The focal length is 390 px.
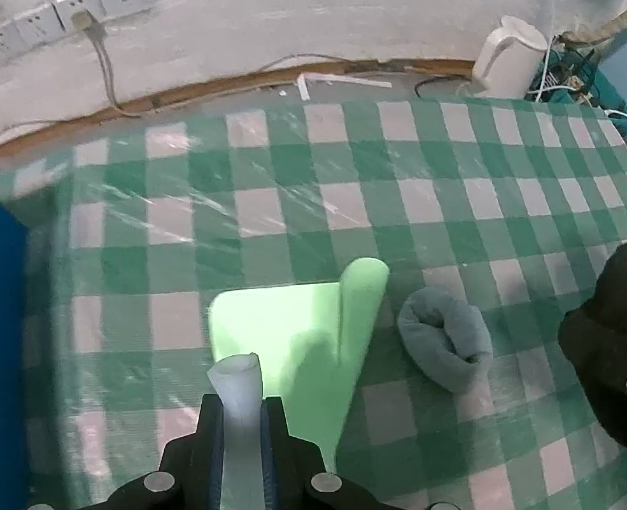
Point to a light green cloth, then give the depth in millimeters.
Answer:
(304, 335), 230 millimeters

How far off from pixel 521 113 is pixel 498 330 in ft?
0.731

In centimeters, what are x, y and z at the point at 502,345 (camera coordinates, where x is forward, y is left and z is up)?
(25.2, -13.8, -5.9)

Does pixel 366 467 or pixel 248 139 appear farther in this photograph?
pixel 248 139

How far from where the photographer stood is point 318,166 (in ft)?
0.929

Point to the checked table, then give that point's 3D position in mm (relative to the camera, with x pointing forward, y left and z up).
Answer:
(463, 195), at (297, -122, 49)

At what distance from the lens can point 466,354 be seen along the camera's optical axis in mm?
204

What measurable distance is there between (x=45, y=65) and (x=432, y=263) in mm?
809

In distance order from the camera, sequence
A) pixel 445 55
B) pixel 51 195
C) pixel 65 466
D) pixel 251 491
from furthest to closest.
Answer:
1. pixel 445 55
2. pixel 51 195
3. pixel 65 466
4. pixel 251 491

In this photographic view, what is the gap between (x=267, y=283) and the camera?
0.799 feet

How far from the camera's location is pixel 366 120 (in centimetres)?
29.8

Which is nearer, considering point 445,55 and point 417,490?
point 417,490

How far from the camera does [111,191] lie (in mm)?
245

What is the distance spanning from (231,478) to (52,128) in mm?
933

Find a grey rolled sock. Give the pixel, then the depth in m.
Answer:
(447, 345), 0.213 m

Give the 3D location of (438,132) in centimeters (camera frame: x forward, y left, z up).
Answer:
(31.0, -10.9, 10.5)

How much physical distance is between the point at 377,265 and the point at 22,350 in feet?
0.808

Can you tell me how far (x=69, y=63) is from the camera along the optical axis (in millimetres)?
625

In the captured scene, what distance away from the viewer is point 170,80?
2.533ft

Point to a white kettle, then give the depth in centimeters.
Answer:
(511,55), 71.3 centimeters

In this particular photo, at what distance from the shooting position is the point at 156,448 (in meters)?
0.181
